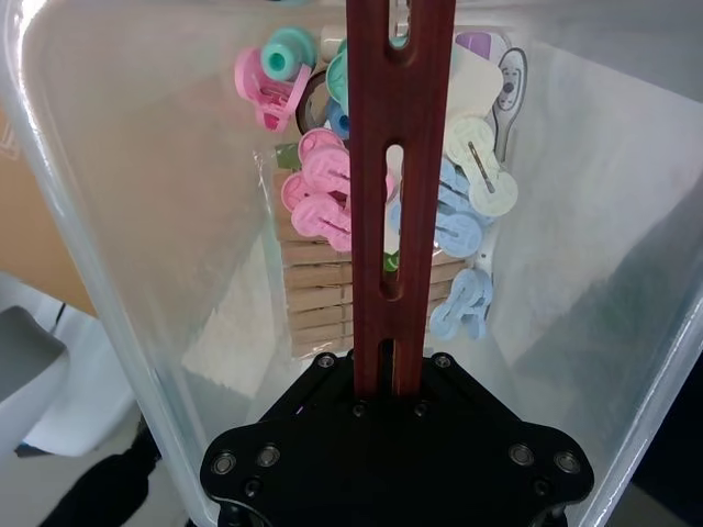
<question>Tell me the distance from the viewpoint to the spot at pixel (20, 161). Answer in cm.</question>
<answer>about 41.0 cm</answer>
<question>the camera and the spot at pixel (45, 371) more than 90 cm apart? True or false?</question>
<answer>false</answer>
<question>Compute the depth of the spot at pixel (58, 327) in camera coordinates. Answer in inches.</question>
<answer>about 25.7 in</answer>
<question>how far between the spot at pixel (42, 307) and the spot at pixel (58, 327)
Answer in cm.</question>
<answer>about 4.5 cm</answer>
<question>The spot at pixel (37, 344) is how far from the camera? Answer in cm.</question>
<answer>about 50.7 cm</answer>
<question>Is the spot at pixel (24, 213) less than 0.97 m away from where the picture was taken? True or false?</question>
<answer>true</answer>
